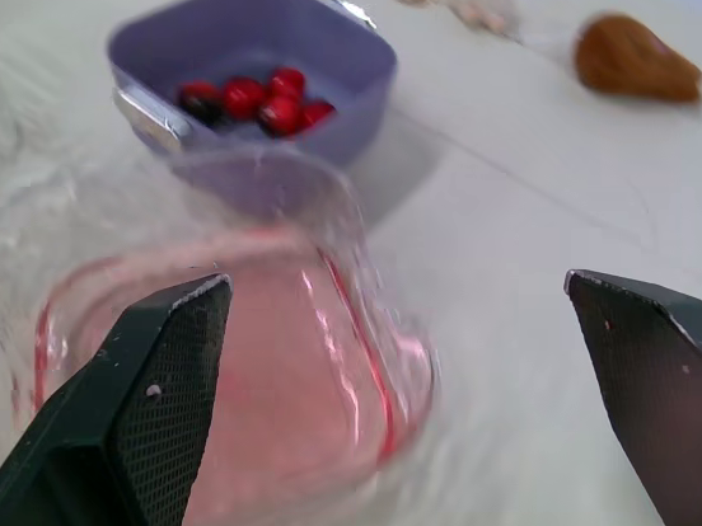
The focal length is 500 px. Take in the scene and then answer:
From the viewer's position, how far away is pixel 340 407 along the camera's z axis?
0.224 m

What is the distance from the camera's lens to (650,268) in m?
0.299

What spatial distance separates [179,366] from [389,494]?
161 millimetres

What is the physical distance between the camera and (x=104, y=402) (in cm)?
5.9

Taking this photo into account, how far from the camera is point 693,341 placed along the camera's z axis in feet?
0.215

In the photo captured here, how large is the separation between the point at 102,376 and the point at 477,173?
0.986ft

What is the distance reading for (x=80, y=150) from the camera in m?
0.295

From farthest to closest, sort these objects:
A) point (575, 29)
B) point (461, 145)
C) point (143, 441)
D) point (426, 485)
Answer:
point (575, 29) > point (461, 145) > point (426, 485) > point (143, 441)

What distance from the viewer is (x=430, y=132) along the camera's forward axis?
0.349 metres

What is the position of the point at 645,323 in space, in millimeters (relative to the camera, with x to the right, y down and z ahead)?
(45, 9, 75)

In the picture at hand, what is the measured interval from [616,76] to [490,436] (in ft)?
1.062

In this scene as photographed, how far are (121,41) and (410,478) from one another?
0.287m

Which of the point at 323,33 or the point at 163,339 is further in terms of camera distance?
the point at 323,33

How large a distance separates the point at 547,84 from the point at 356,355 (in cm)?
29.7

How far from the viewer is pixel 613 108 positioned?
39.3 centimetres

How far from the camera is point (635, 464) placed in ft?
0.261

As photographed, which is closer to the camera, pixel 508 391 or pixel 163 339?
pixel 163 339

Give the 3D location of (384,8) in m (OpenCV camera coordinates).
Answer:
(0.030, -0.229, 0.440)

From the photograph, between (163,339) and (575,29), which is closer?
(163,339)

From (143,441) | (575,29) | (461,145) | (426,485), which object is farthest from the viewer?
(575,29)

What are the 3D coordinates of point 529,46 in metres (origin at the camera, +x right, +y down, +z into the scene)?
(0.157, -0.191, 0.431)

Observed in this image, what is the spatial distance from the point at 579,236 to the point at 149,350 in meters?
0.295

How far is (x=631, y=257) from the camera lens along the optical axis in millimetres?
303
